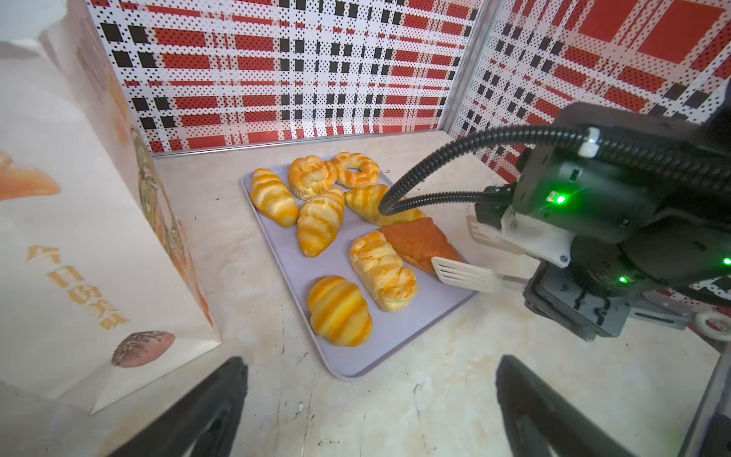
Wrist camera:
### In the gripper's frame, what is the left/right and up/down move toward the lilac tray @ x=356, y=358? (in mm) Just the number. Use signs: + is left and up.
[14, -176]

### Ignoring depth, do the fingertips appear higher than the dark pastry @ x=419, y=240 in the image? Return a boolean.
False

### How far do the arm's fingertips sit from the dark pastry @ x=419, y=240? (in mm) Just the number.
305

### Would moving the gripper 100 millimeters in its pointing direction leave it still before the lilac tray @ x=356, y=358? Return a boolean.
True

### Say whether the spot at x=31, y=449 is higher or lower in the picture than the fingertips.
Lower

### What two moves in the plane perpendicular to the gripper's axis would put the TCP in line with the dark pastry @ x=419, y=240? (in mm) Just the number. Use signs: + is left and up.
[-77, -106]

